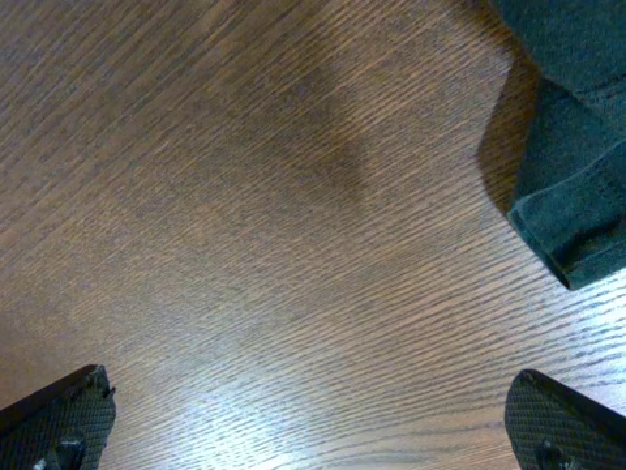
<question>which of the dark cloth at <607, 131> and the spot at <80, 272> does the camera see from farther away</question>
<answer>the spot at <80, 272></answer>
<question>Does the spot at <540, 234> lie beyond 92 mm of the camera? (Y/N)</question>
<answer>Y</answer>
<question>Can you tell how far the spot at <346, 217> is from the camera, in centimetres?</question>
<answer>around 14.7 cm</answer>
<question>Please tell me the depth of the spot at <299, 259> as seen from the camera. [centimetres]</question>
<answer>around 15.7 cm</answer>
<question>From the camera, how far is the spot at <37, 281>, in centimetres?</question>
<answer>around 18.7 cm</answer>
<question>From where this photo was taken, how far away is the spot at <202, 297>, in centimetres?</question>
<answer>around 17.2 cm</answer>
